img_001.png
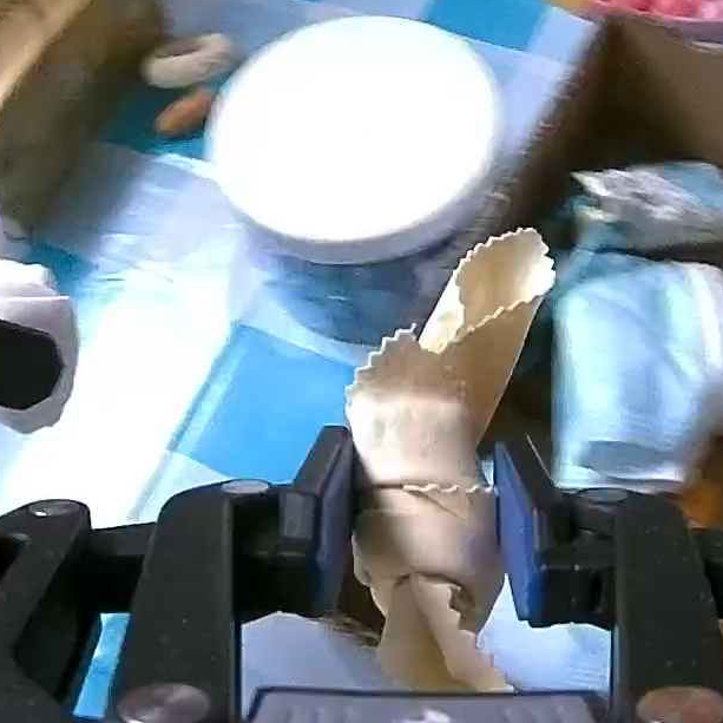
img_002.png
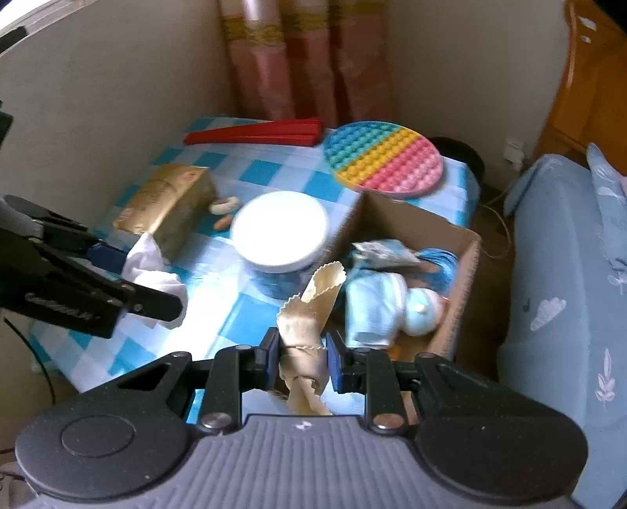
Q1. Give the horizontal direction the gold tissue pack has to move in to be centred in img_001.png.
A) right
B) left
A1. A)

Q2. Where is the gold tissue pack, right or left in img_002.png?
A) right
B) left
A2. B)

